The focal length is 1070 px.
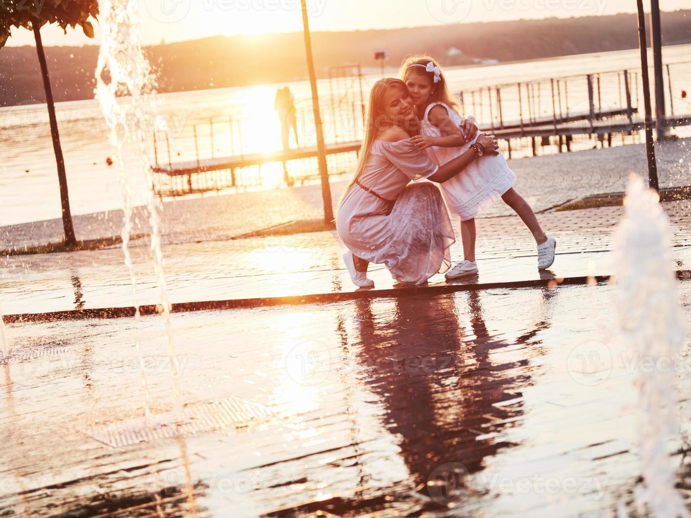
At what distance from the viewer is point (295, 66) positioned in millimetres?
69122

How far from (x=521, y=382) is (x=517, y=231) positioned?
5612mm

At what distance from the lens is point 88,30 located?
13.2 meters

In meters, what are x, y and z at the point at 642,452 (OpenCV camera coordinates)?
(1.05, 0.68, 3.79)

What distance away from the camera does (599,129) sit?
2376cm

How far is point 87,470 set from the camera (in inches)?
185

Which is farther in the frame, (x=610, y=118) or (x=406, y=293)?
(x=610, y=118)

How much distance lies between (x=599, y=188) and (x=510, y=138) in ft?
41.6

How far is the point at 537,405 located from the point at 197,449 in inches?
61.5

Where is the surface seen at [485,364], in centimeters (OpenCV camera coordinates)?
(75, 57, 575)

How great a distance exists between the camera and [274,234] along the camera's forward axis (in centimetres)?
1297

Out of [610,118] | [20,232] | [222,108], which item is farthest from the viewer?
[222,108]

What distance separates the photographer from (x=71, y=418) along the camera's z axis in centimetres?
566

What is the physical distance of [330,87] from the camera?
34218mm

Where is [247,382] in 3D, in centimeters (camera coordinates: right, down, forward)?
(-54, 69, 597)

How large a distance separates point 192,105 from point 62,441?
75.9 meters

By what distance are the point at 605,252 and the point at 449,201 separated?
4.50ft

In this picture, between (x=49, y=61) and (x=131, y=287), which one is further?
(x=49, y=61)

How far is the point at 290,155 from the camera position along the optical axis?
1024 inches

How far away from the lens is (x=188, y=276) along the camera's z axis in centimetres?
1010

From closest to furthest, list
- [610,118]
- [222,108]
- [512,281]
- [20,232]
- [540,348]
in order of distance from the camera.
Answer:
[540,348] < [512,281] < [20,232] < [610,118] < [222,108]

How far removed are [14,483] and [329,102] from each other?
50714 millimetres

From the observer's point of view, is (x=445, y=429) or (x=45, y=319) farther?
(x=45, y=319)
